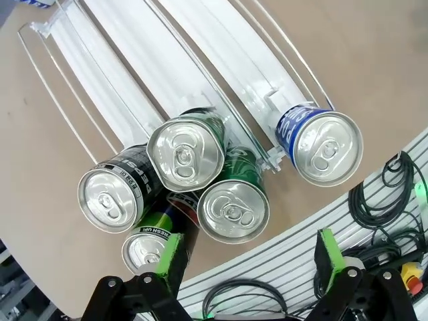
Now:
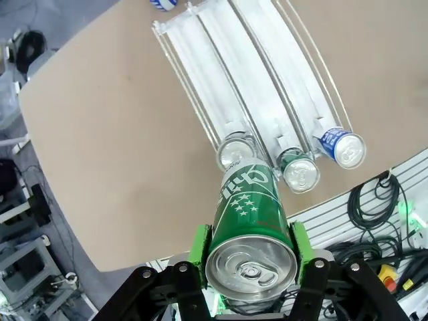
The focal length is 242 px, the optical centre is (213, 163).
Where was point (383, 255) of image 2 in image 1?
[403, 253]
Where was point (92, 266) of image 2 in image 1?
hidden
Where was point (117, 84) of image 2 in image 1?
[16, 113]
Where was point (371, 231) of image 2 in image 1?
[384, 228]
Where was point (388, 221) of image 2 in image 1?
[405, 210]
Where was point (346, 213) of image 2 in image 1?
[348, 213]
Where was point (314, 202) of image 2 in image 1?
[294, 221]
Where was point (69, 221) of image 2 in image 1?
[25, 271]
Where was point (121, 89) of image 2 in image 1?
[21, 118]
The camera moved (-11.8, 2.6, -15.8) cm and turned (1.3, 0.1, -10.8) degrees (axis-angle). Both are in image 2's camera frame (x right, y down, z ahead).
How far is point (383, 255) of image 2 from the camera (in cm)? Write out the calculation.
In image 1: (403, 253)
Lens distortion: too large to triangulate
Depth ≈ 61.2 cm
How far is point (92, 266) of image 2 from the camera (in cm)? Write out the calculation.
In image 1: hidden, so can't triangulate
Depth ≈ 174.3 cm
